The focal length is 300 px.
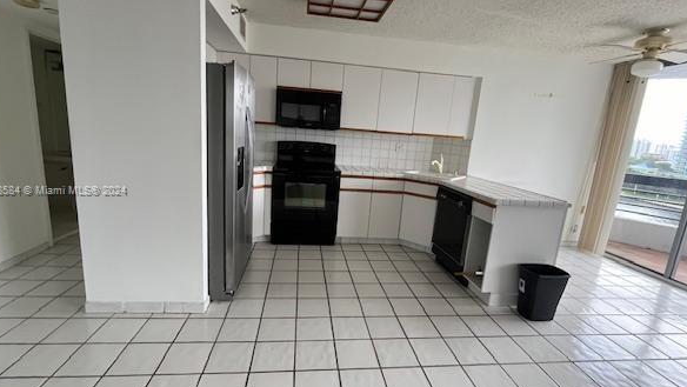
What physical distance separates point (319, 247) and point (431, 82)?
2.46m

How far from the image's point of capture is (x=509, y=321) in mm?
2471

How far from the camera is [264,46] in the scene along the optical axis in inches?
139

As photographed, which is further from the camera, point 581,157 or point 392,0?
point 581,157

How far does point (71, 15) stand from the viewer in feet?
5.91

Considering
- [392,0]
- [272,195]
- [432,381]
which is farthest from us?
[272,195]

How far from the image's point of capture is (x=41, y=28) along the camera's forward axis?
9.58 feet

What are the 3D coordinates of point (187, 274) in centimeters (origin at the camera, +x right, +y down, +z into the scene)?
(-112, 58, 217)

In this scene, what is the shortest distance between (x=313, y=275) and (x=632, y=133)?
4.44 metres

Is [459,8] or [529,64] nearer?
[459,8]

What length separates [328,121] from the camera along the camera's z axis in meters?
3.66

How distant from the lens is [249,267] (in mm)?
3008

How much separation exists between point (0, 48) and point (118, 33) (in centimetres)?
171

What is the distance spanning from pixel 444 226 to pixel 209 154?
7.95ft

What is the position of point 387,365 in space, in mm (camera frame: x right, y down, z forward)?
(265, 1042, 1857)

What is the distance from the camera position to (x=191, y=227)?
211cm

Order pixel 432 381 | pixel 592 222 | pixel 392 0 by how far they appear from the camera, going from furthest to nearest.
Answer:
pixel 592 222
pixel 392 0
pixel 432 381

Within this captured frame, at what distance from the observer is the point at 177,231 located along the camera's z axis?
82.9 inches

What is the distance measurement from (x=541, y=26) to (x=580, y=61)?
1601 mm

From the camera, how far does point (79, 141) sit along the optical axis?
1.94 metres

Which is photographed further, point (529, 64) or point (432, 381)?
point (529, 64)

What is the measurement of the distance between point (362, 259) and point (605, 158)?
12.0 feet

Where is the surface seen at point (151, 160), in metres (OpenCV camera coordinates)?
(-1.28, -0.22, 2.00)
